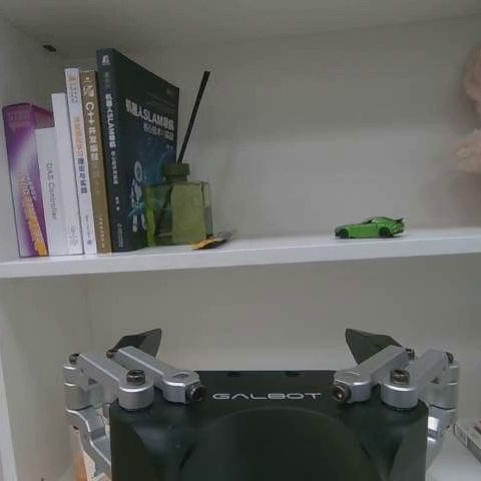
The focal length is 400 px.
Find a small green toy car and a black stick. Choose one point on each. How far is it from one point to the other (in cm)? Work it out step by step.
Small green toy car: pixel (371, 227), depth ≈ 46.9 cm
Black stick: pixel (193, 115), depth ≈ 57.1 cm
Gap in the image plane ≈ 27.8 cm
Depth gap = 57.1 − 46.9 = 10.2 cm
Straight-line distance = √(gap in the image plane² + depth gap²) = √(27.8² + 10.2²) = 29.6 cm
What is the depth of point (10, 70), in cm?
54.1
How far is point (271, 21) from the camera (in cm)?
58.9
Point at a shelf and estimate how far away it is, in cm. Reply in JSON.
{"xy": [243, 251], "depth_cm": 44.7}
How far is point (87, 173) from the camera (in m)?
0.510
